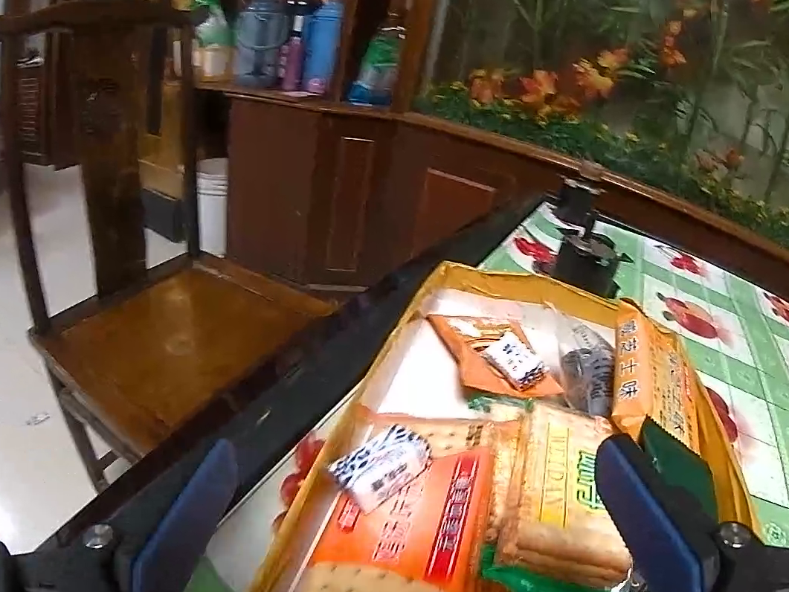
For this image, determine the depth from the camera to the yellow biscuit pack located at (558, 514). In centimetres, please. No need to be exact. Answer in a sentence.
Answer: The z-distance from the camera to the yellow biscuit pack located at (558, 514) is 15 centimetres.
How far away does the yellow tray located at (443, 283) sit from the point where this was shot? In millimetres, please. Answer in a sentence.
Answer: The yellow tray located at (443, 283) appears at a camera distance of 326 millimetres.
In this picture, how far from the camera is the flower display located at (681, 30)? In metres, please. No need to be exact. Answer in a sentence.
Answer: In this image, the depth of the flower display located at (681, 30) is roughly 0.98 metres.
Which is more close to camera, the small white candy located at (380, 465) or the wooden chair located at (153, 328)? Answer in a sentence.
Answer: Out of the small white candy located at (380, 465) and the wooden chair located at (153, 328), closest to the camera is the small white candy.
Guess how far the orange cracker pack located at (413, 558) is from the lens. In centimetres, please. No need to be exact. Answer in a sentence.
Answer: From the viewpoint of this photo, the orange cracker pack located at (413, 558) is 13 centimetres away.
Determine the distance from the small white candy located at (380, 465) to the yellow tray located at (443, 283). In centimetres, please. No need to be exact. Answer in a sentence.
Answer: The yellow tray located at (443, 283) lies at a distance from the small white candy located at (380, 465) of about 19 centimetres.
